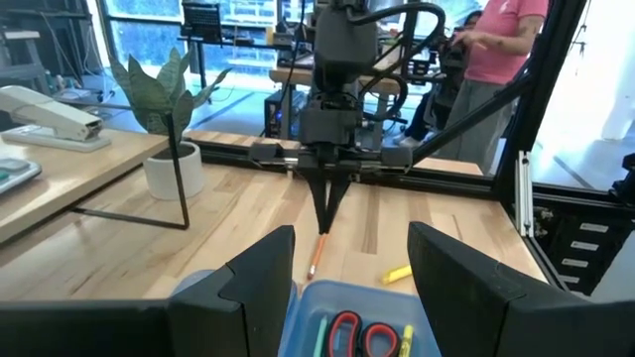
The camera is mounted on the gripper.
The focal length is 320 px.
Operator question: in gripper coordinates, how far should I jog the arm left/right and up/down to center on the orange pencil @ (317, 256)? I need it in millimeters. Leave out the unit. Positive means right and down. (-16, 197)
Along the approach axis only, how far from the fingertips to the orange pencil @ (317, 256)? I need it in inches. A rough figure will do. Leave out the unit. 11
